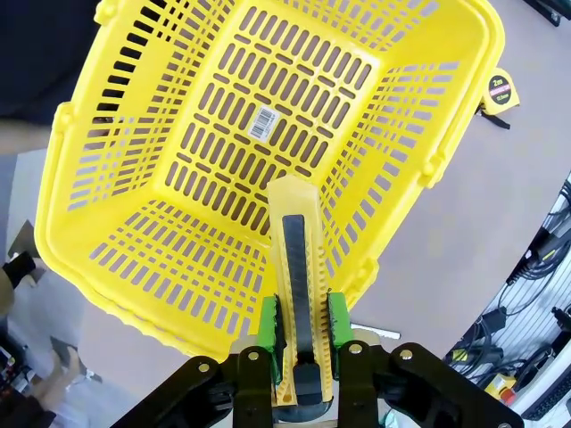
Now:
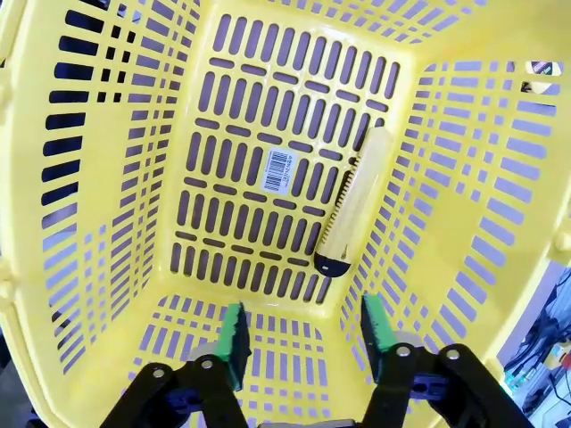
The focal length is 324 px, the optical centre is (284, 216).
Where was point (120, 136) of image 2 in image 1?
[162, 64]
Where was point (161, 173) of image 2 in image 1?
[179, 104]
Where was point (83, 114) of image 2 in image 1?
[146, 40]
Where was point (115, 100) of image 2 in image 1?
[166, 39]
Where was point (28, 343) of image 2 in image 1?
[59, 167]
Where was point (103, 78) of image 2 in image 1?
[164, 24]
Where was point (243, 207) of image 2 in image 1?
[231, 144]
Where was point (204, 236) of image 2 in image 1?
[197, 161]
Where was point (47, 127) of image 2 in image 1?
[127, 38]
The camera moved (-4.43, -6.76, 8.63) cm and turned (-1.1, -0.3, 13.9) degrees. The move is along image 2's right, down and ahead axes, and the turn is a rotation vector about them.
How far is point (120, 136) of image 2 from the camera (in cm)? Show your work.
Match in image 1: (162, 64)
Lens distortion: too large to triangulate
Estimated depth ≈ 17.8 cm
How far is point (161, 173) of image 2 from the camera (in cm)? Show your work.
Match in image 1: (179, 104)
Lens distortion: too large to triangulate
Estimated depth ≈ 25.8 cm
